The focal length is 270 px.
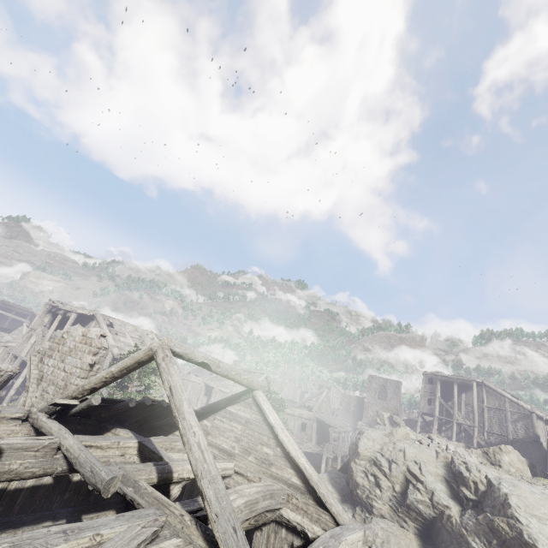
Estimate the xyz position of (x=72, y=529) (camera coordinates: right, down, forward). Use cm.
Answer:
(-301, 382, 409)

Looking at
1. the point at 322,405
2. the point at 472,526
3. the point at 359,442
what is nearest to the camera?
the point at 472,526

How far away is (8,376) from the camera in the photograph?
12281mm

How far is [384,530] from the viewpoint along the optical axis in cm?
1384

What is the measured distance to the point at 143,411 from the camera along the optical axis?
10445 millimetres

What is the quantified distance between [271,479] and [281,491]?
836 millimetres

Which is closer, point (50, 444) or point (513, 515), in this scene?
point (50, 444)

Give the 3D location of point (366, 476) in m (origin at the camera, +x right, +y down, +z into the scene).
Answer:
(5.40, 11.87, 16.06)

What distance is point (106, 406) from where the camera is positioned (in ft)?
30.4

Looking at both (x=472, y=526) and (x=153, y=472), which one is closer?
(x=153, y=472)

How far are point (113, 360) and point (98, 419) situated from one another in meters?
17.2

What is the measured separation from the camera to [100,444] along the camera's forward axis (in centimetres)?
793

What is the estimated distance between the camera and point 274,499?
7855 mm

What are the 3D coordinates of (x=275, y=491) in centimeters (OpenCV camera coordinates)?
(4, 628, 790)

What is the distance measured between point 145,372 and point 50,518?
10.1m

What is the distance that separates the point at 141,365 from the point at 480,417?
43.5 metres

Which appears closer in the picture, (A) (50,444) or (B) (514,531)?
(A) (50,444)

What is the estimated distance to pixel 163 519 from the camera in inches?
203

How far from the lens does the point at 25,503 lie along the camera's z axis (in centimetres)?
859

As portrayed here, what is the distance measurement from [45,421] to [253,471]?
263 inches

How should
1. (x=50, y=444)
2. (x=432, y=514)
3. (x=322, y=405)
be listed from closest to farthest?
(x=50, y=444), (x=432, y=514), (x=322, y=405)

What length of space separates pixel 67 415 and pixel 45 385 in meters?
3.90

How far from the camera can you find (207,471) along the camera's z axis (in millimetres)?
5219
